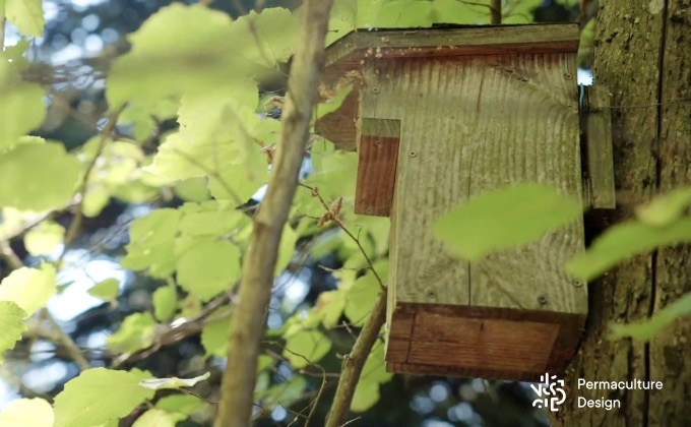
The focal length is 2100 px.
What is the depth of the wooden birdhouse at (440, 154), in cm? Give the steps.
Edges: (464, 26), (466, 378)
Real size ≈ 31.2 cm
Size in pixels = √((466 - 464)² + (378 - 26)²) = 352 px
Distance from the camera = focal length · real size / size in pixels = 2100 · 31.2 / 352 = 186.1 cm
